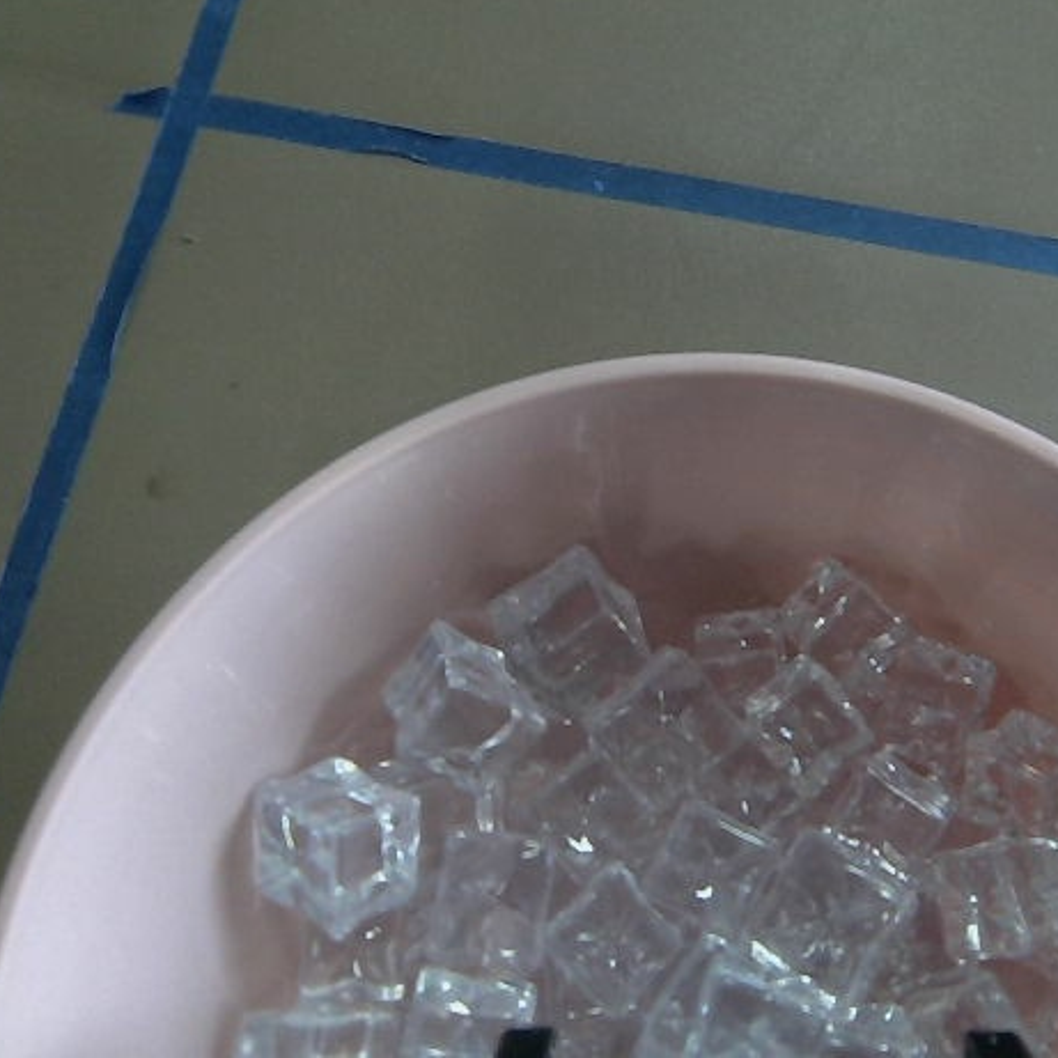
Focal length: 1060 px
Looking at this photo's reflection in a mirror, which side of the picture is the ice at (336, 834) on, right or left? Right.
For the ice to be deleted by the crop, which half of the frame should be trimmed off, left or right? Left.
